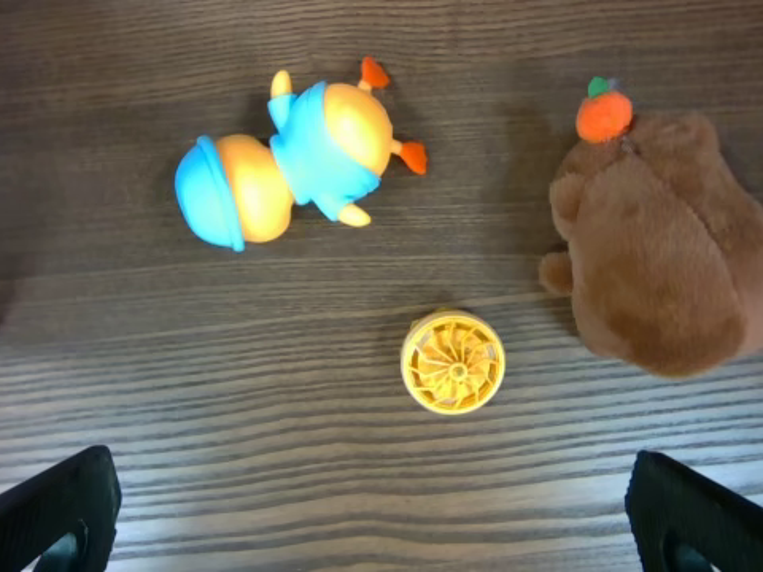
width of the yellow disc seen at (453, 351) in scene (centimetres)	5
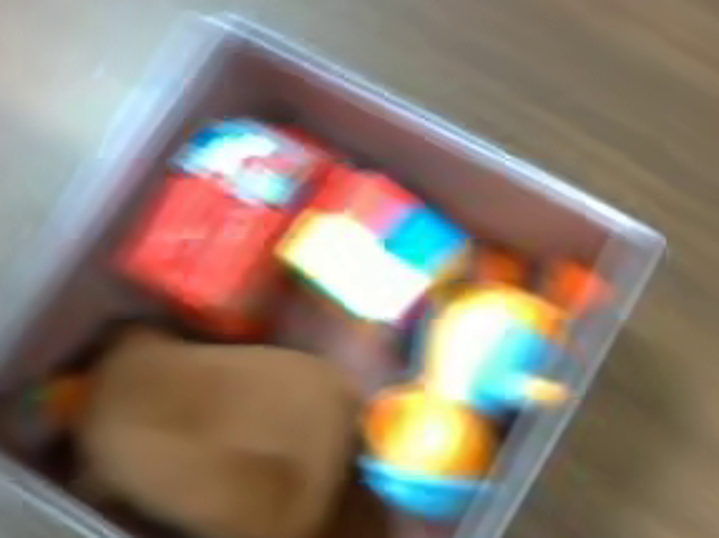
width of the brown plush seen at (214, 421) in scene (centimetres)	7
